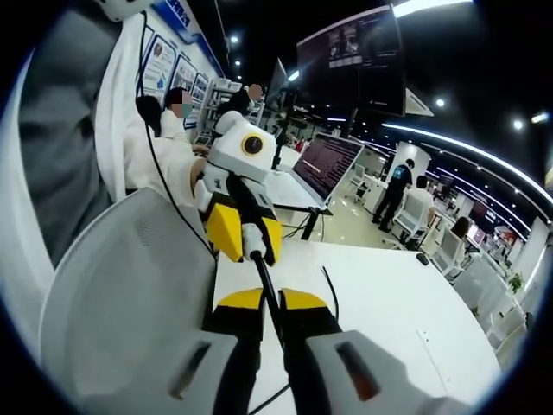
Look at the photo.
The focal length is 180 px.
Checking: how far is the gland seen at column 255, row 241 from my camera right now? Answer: 14 centimetres
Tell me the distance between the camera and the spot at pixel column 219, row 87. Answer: 345 centimetres
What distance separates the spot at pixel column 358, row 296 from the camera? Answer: 45 centimetres
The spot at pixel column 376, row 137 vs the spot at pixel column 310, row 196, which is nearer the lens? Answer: the spot at pixel column 310, row 196
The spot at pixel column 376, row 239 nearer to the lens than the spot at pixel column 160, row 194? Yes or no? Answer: no
